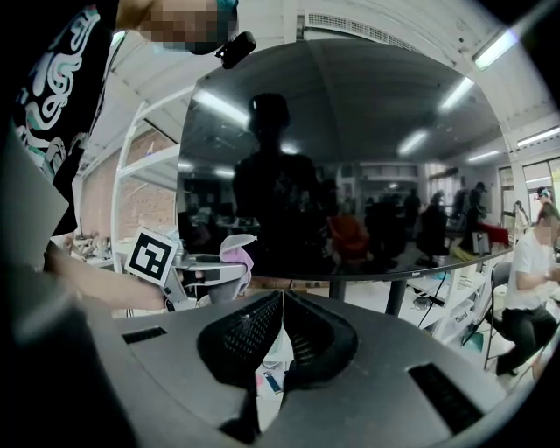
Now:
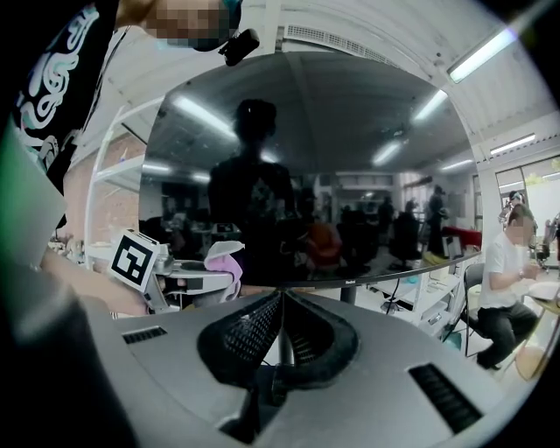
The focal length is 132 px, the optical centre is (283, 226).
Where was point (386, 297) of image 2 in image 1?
[417, 293]
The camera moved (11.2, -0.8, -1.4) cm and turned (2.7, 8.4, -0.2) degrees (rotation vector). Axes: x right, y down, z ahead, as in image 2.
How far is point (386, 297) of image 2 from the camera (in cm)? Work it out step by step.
In image 1: (417, 293)
Lens distortion: too large to triangulate
Depth ≈ 81.7 cm
